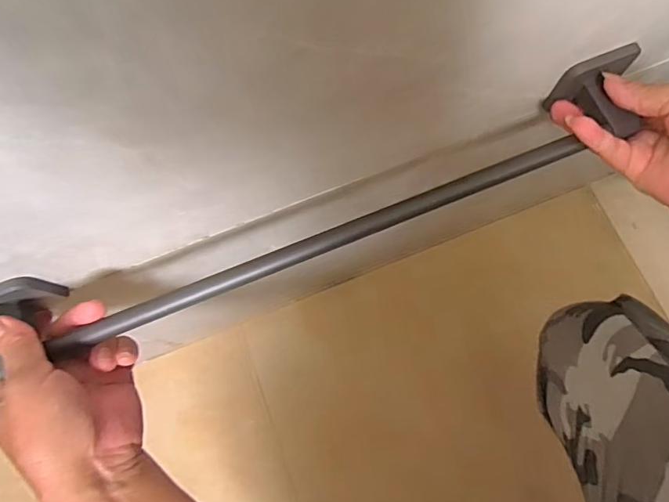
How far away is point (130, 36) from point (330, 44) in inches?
3.38

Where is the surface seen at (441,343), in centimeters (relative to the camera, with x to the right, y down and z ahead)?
(16.8, 14.2, 76.8)

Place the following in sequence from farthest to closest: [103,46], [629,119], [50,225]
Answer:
[629,119], [50,225], [103,46]

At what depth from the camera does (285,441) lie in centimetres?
73.4

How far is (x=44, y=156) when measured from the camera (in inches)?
8.66

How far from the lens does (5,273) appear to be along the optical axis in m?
0.314

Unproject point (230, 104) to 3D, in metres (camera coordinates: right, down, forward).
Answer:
(-0.051, -0.073, 0.238)

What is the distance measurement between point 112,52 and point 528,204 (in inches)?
27.84

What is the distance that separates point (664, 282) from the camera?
0.754 m

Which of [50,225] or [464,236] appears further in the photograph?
[464,236]

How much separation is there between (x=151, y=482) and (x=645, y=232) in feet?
2.550

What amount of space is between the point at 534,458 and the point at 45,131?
0.748 metres

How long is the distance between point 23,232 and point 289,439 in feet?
1.801

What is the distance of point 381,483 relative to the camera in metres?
0.733

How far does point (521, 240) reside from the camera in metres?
0.761

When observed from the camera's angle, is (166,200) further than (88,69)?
Yes

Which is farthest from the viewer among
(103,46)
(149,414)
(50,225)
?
(149,414)

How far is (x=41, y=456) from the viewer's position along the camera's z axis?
28.3 cm

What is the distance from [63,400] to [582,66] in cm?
41.3

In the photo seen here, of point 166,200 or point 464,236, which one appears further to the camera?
point 464,236

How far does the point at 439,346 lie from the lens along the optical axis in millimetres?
768

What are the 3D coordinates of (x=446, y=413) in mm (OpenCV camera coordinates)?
(171, 246, 757)

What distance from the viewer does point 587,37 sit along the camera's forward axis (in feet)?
1.025
